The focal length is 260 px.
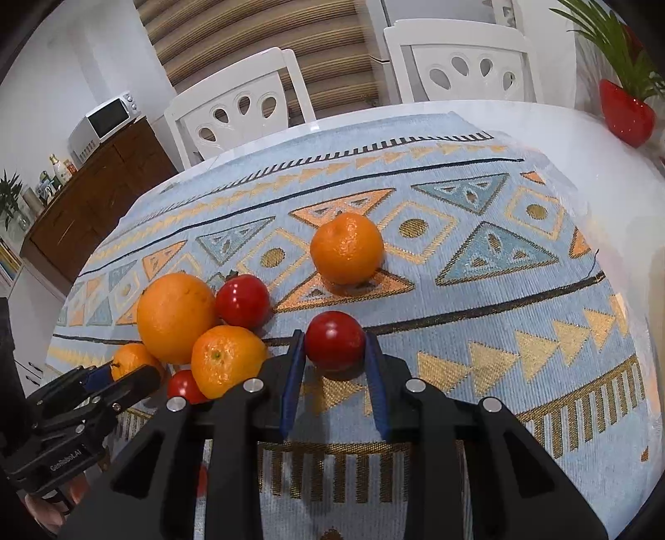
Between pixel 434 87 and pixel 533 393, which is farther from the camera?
pixel 434 87

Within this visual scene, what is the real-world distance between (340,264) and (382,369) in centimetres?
6.3

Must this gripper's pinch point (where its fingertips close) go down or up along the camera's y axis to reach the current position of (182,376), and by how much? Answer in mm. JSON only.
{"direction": "down", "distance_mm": 22}

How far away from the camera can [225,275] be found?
19.0 centimetres

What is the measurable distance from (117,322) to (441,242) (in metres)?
0.314

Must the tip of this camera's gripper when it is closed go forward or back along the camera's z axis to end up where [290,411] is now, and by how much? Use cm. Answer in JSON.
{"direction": "back", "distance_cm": 5.5}

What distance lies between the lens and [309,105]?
1.602ft

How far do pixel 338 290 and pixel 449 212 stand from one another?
9.4 cm

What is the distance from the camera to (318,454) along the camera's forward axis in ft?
0.330

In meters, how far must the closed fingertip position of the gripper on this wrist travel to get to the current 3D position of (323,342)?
0.020

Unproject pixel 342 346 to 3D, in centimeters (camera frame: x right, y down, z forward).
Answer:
(0.4, 3.2, 11.0)

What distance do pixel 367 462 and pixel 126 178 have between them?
172.5 cm

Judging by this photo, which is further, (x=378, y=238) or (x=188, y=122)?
(x=188, y=122)

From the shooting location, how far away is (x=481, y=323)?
116 mm

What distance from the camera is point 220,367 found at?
0.109 meters

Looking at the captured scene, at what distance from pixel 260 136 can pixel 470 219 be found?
545 millimetres

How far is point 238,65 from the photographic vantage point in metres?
0.415

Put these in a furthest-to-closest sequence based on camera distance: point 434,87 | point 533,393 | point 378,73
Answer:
1. point 378,73
2. point 434,87
3. point 533,393

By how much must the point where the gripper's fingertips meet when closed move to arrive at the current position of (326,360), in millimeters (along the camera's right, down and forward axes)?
(-4, 3, -17)

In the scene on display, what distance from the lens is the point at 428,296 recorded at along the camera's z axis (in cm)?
13.4

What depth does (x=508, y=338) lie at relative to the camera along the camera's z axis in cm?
10.6

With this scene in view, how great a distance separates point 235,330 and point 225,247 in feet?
0.356

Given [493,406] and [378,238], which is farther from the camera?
[378,238]

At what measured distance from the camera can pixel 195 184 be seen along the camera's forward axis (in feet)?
1.167

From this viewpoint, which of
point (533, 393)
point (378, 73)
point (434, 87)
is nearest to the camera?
point (533, 393)

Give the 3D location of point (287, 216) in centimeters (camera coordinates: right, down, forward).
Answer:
(-3.7, -4.8, 20.7)

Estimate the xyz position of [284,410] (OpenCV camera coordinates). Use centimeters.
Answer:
(-1.5, 4.2, 7.0)
